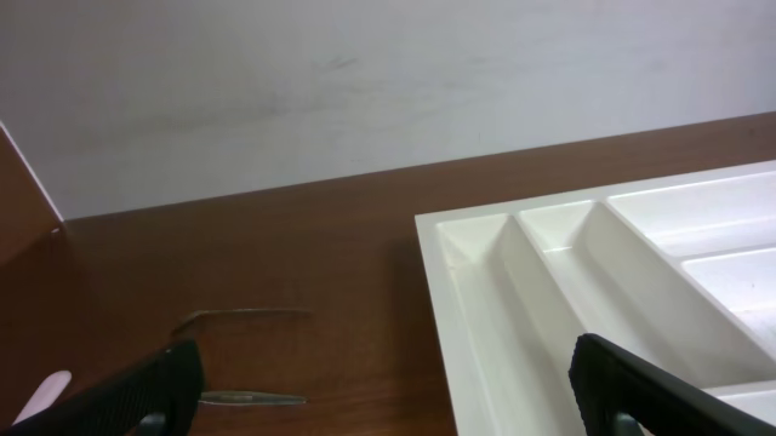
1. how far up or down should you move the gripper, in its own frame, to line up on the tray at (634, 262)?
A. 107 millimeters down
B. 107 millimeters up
A
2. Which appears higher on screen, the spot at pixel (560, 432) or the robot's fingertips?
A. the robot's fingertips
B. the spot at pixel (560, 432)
A
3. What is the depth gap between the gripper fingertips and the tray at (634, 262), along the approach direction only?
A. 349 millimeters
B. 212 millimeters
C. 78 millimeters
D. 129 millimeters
B
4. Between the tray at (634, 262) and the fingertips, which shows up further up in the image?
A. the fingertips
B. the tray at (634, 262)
B
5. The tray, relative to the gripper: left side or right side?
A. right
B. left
A
